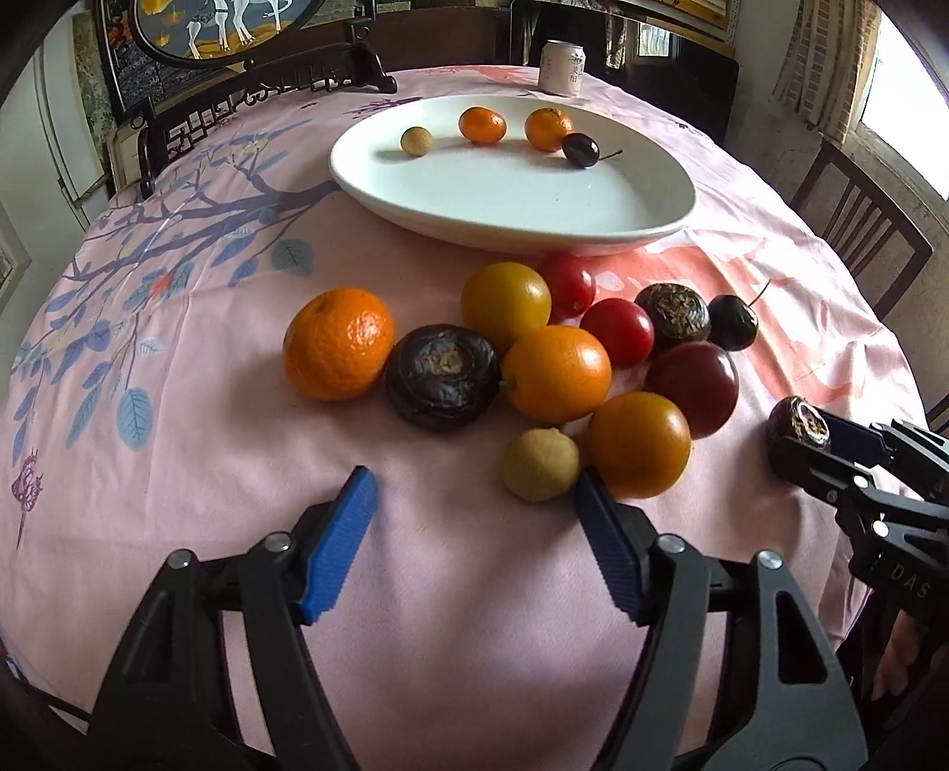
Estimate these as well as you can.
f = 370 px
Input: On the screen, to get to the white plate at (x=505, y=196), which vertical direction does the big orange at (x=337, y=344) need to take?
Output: up
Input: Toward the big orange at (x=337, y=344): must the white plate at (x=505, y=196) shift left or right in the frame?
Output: left
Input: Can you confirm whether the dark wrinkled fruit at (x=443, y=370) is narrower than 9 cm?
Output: yep
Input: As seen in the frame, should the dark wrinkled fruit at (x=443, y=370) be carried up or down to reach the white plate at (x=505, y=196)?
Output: up
